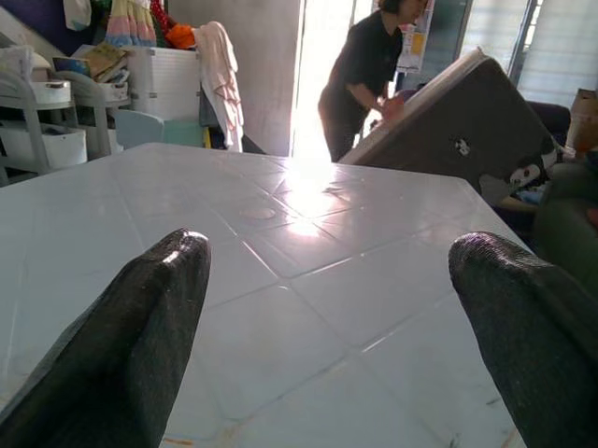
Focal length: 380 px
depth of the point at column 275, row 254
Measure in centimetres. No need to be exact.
About 43 centimetres from the camera.

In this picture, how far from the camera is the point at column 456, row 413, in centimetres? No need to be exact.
Approximately 24 centimetres.

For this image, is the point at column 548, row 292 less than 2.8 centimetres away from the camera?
no

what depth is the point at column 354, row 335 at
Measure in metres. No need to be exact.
0.31 metres, roughly.

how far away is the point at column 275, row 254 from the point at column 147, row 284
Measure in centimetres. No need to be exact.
They're about 36 centimetres apart.

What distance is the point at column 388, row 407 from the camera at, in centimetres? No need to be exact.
24 centimetres or so.

